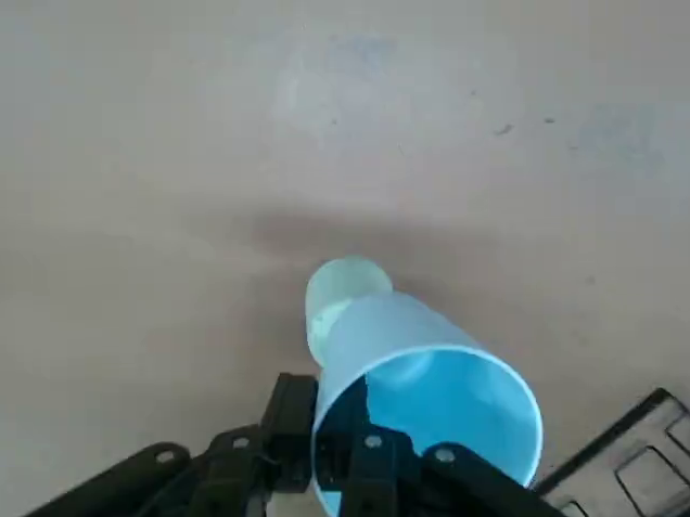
Point to a green cup.
=> column 342, row 292
Could you estimate how far the spot at pixel column 570, row 326 is from the camera? Report lengths in cm. Number only.
=> 35.7
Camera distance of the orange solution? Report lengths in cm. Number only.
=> Not in frame.
i need the depth for the spot at pixel column 524, row 99
Report lengths in cm. Number only.
=> 31.4
